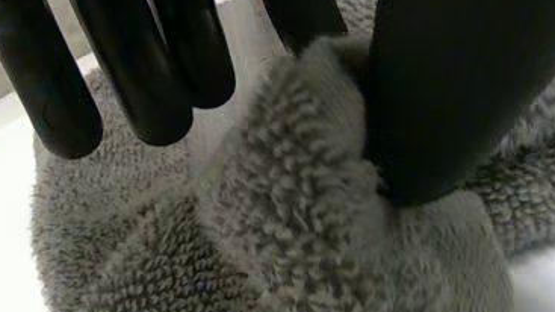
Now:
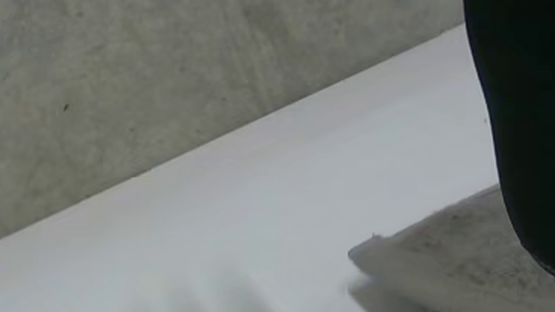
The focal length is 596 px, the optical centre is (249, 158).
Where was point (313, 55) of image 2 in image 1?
out of view
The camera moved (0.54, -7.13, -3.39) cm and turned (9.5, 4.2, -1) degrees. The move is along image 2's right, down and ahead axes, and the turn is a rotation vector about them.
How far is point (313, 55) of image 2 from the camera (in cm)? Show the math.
Match in image 1: out of view, so can't triangulate
Depth ≈ 70.1 cm
